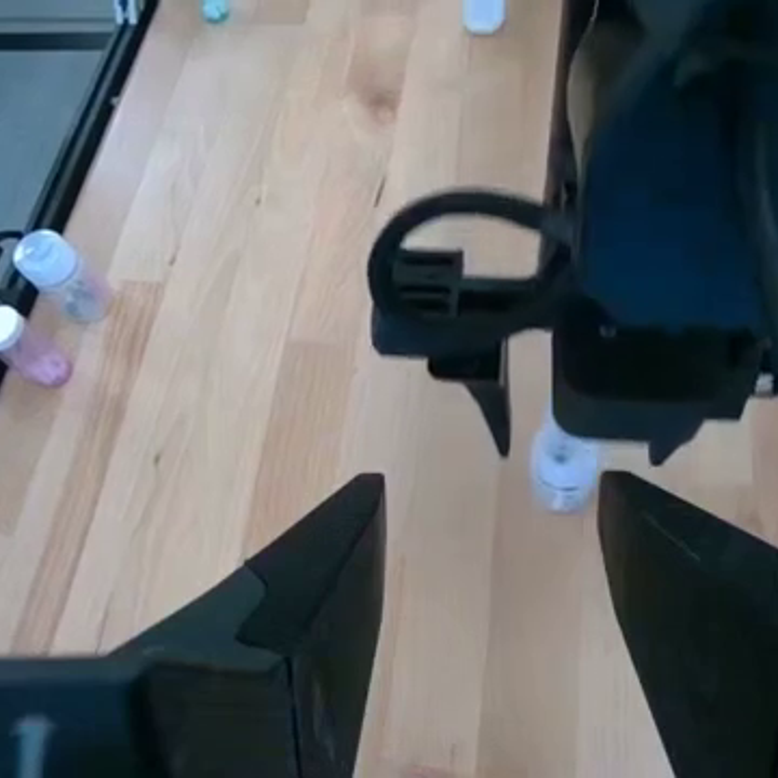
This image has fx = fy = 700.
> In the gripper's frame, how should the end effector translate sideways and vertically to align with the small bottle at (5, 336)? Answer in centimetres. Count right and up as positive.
(-26.0, -5.9)
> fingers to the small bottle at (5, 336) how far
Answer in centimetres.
39.2
